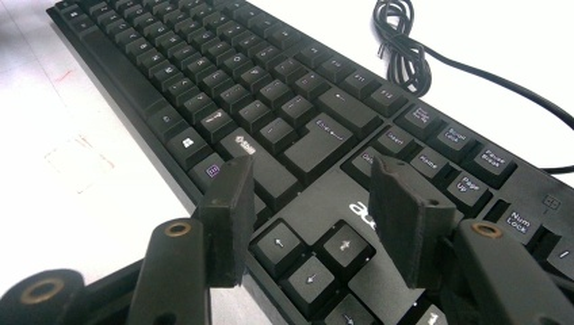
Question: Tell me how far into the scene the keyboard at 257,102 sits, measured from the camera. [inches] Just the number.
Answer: 6.5

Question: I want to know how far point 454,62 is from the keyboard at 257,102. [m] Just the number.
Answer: 0.108

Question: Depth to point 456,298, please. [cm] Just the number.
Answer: 6.4

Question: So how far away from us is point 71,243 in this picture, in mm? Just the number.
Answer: 145

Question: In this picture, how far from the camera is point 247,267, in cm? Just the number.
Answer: 12.0

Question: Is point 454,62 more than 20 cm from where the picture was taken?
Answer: no

